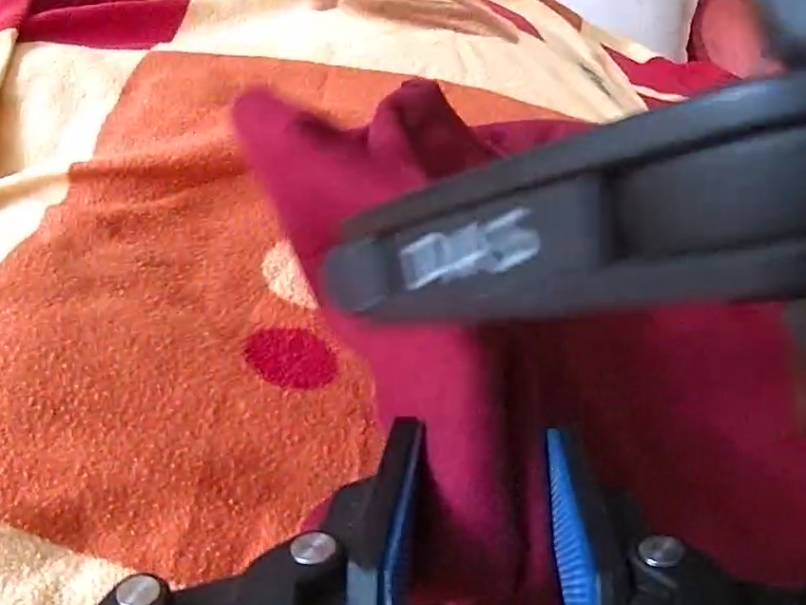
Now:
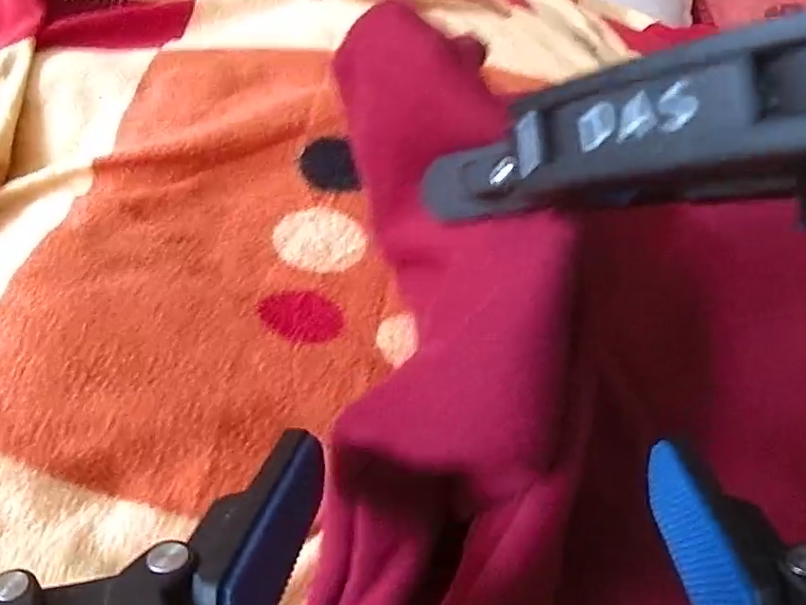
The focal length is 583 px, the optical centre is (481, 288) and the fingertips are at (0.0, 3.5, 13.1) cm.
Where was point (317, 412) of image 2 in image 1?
[308, 467]
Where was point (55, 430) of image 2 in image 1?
[17, 473]
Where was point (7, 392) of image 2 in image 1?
out of view
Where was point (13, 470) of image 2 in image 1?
out of view
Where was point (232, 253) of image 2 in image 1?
[217, 282]
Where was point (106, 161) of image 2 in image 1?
[84, 168]
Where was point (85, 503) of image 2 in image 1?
[49, 559]
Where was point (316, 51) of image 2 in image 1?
[315, 64]
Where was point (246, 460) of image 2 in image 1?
[229, 520]
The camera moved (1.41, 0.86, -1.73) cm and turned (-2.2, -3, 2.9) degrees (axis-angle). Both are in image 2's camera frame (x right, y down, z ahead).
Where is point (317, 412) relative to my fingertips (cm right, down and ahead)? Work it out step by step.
In image 1: (308, 467)
Lens distortion: too large to triangulate
Estimated depth: about 19.0 cm
Right of the camera: about -5.6 cm
Down from the camera: about 4.2 cm
Offset = (right, down, depth) - fingertips = (-5.6, 4.2, 19.0) - (0.0, 3.5, 13.1) = (-5.6, 0.7, 5.9) cm
Between the fingers? no
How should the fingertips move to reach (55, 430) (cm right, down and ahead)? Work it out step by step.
In image 1: (17, 473)
Lens distortion: too large to triangulate
Estimated depth: about 14.5 cm
Right of the camera: about -13.5 cm
Down from the camera: about 4.5 cm
Offset = (right, down, depth) - fingertips = (-13.5, 4.5, 14.5) - (0.0, 3.5, 13.1) = (-13.5, 1.0, 1.4) cm
Between the fingers? no
